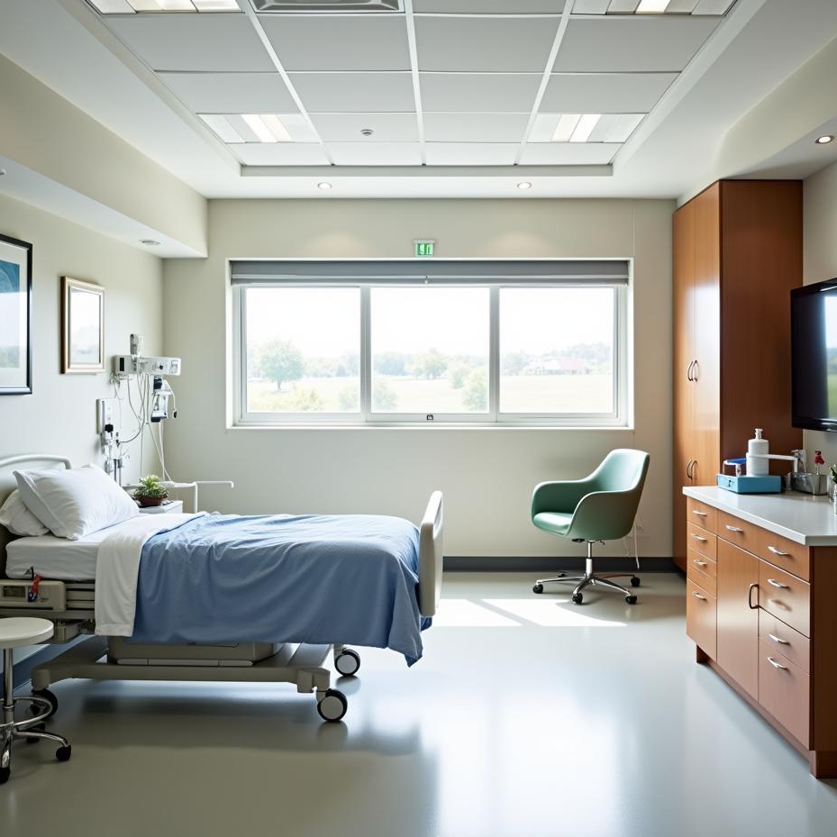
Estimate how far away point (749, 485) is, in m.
3.69
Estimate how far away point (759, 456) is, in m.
3.79
